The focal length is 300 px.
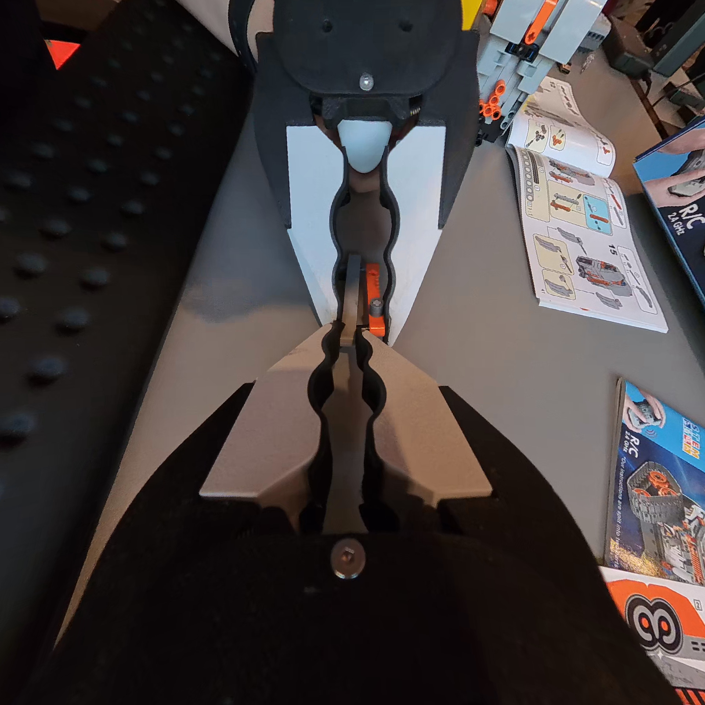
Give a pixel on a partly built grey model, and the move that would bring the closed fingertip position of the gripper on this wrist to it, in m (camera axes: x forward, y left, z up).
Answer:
[534,49], offset (0.069, -0.138, 0.214)

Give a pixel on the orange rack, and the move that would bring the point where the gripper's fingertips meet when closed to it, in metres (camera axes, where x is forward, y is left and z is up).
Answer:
(373,293), offset (0.010, -0.013, 0.019)

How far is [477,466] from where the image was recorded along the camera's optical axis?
0.228ft

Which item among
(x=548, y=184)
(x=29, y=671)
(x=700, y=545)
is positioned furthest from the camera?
(x=548, y=184)

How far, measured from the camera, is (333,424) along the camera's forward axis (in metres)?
0.153

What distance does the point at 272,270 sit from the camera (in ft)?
0.585

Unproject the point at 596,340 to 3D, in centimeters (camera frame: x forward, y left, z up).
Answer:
(22.1, -18.3, 0.9)

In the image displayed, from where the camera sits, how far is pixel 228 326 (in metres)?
0.159

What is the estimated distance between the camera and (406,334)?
18.4 cm

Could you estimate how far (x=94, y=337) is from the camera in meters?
0.122

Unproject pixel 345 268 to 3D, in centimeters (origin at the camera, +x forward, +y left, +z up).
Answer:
(18.6, 0.4, 5.2)

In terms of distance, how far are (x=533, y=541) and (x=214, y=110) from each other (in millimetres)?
269

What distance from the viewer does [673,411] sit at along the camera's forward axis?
20.5 centimetres

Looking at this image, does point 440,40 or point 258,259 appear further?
point 258,259

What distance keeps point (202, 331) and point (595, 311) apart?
0.916ft

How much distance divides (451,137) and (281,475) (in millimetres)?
145

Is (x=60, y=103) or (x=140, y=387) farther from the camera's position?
(x=60, y=103)

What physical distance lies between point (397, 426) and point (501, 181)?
287 millimetres

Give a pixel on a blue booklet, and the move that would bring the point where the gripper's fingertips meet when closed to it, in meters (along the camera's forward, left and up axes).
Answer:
(660, 476), offset (0.031, -0.193, -0.090)

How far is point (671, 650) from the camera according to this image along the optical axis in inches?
5.75

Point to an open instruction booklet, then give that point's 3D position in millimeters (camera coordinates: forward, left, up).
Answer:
[584,236], at (265, -208, 104)
